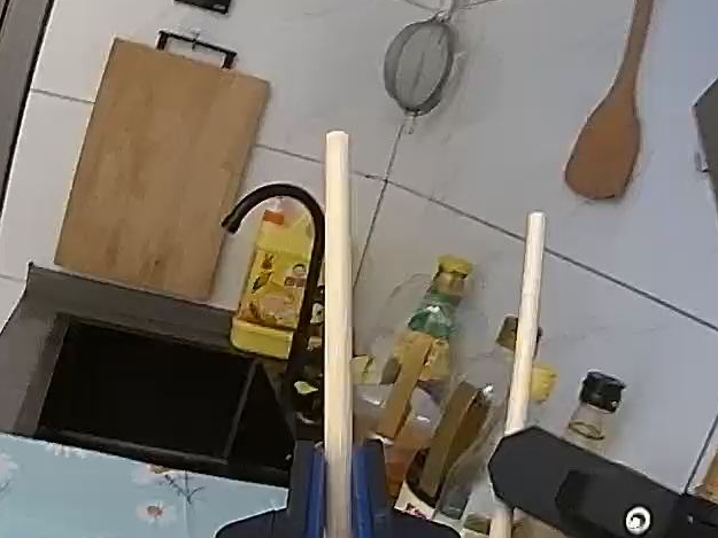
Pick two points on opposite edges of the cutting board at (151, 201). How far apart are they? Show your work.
Actual size ≈ 36.9 cm
Edges: (129, 284), (192, 58)
Size in pixels = √((192 − 129)² + (284 − 58)²) = 235 px
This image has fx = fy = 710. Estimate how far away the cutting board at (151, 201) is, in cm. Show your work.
Distance from the camera = focal length × actual size ÷ size in pixels = 710 × 36.9 ÷ 235 = 111.5 cm
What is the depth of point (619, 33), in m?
0.646
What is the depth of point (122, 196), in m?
1.061
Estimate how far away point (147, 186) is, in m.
1.068
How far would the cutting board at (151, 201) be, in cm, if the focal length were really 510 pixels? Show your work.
Distance from the camera = focal length × actual size ÷ size in pixels = 510 × 36.9 ÷ 235 = 80.1 cm
